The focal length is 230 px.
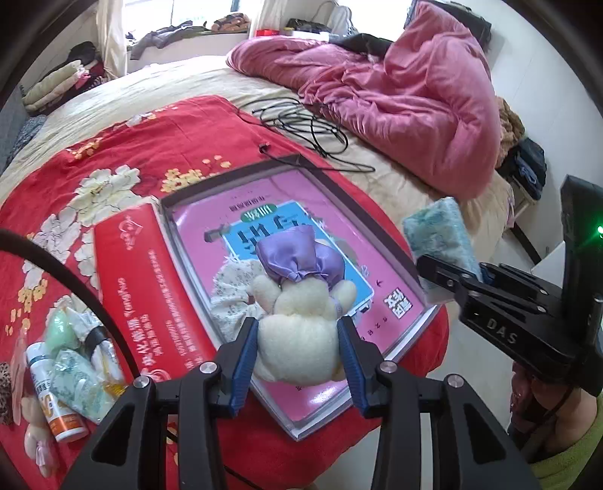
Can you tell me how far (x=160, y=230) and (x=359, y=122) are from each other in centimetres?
47.8

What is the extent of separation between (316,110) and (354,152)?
0.224 metres

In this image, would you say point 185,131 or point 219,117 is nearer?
point 185,131

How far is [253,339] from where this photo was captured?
0.104 m

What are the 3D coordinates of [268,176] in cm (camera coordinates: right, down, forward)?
(-4.7, -13.4, 33.5)

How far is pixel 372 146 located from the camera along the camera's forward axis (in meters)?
0.486

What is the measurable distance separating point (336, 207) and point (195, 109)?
0.454 metres

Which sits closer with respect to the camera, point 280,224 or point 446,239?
point 446,239

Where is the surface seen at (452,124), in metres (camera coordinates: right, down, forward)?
(0.300, -0.274, 0.317)

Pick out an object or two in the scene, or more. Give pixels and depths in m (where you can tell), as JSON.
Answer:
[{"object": "pink tray", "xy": [399, 260], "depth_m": 0.276}, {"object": "pink duvet", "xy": [407, 94], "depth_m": 0.391}, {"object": "red tissue box", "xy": [139, 286], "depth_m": 0.137}, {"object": "cream plush toy", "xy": [301, 320], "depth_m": 0.117}, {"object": "red floral blanket", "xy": [113, 150]}]

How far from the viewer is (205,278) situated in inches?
9.31

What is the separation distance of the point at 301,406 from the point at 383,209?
1.022 feet

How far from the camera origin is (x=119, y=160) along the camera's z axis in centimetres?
32.0

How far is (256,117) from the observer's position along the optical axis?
18.71 inches

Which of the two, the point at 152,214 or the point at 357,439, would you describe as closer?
the point at 152,214

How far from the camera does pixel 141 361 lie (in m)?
0.112

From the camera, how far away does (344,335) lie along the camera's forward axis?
0.099m

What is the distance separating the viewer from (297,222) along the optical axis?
29.8 centimetres
